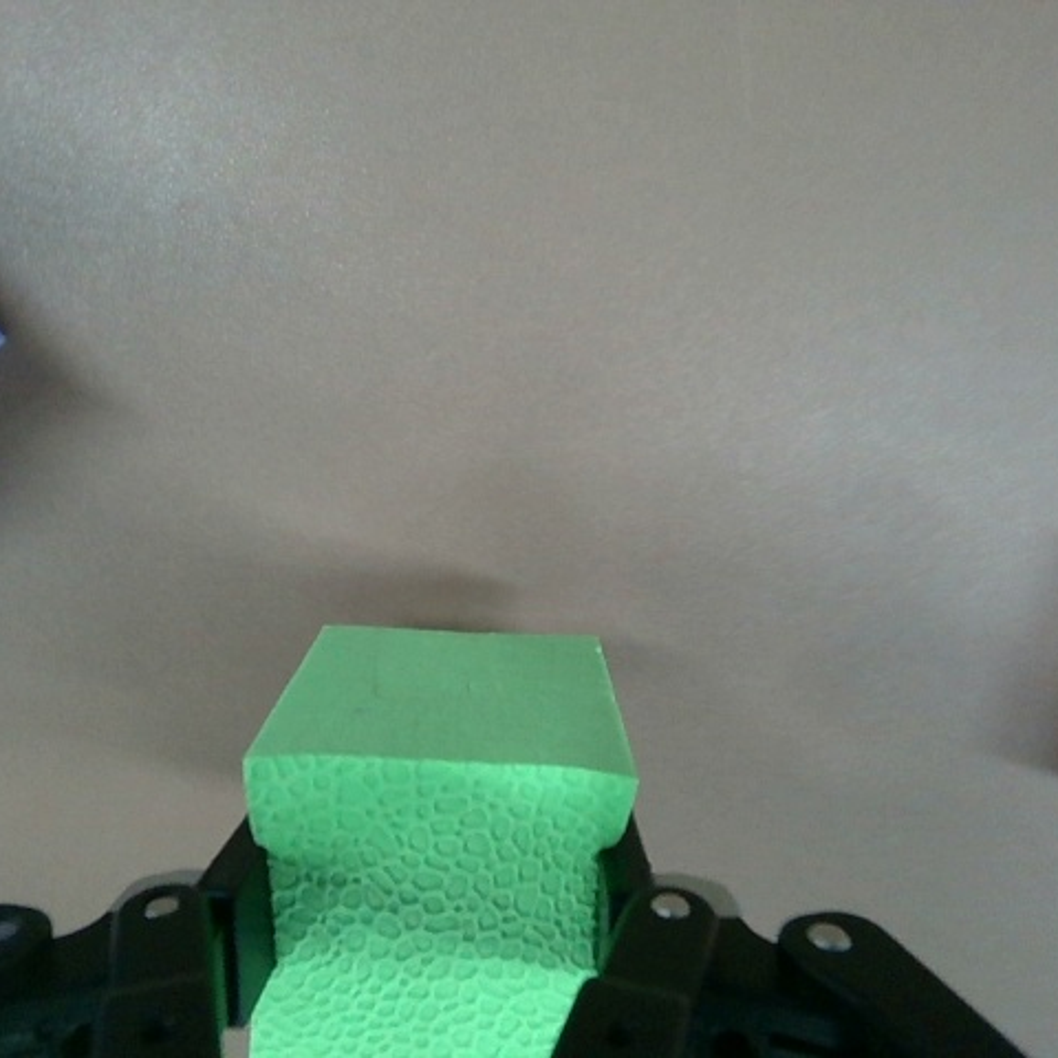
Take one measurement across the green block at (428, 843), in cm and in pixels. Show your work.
Real span ≈ 5.4 cm
Opposite edges: (261, 843), (611, 843)
Apparent span = 611 - 261 = 350 px
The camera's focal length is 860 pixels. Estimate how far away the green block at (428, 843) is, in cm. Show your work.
Distance = focal length · real span / apparent span = 860 · 5.4 / 350 = 13.3 cm
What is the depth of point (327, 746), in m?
0.129
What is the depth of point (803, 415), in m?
0.215
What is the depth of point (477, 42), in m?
0.195
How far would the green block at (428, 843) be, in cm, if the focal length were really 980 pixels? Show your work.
Distance = focal length · real span / apparent span = 980 · 5.4 / 350 = 15.1 cm
